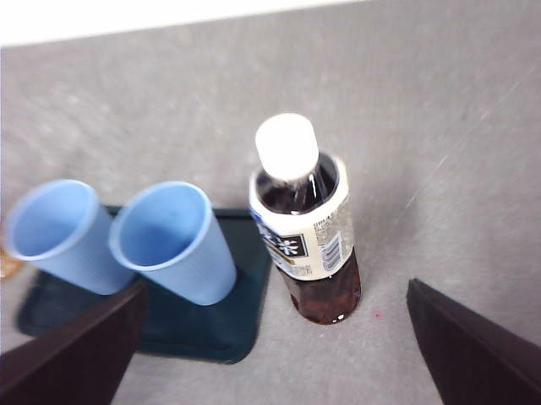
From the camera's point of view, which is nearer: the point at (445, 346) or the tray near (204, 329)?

the point at (445, 346)

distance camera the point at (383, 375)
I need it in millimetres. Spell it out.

three hundred ten millimetres

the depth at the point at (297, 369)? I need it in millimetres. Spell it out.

three hundred twenty-five millimetres

